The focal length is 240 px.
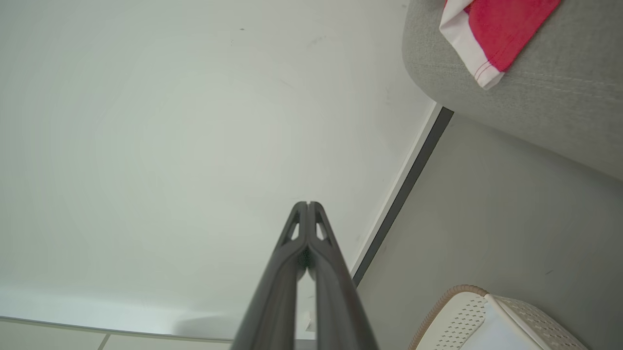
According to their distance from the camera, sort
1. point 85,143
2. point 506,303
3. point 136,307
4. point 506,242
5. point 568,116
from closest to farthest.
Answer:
point 568,116 < point 506,303 < point 506,242 < point 85,143 < point 136,307

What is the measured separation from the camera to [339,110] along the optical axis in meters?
0.627

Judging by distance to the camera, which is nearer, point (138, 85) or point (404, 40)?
point (404, 40)

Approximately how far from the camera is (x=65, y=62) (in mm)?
506

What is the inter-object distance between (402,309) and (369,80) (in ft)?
2.202

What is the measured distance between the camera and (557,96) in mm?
157

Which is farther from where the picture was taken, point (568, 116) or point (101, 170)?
point (101, 170)

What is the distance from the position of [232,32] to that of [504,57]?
52.9 centimetres

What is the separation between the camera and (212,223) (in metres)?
0.775

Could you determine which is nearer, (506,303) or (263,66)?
(506,303)

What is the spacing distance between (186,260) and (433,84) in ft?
2.941

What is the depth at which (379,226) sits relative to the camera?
0.835m

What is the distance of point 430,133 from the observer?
2.226 feet

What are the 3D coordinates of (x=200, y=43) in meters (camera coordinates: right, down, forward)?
(-0.245, -0.337, 0.519)

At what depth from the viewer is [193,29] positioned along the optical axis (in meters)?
0.505

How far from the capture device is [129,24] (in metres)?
0.487

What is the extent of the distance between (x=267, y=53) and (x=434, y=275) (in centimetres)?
70.2

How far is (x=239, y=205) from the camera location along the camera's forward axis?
0.749m

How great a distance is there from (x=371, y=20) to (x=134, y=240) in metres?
0.946

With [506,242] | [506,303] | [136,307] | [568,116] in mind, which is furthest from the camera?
[136,307]

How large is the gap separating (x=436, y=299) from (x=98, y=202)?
1.004m

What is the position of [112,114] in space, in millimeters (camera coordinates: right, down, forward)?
(-493, -197, 577)

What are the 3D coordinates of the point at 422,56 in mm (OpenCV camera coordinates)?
(146, -179, 302)
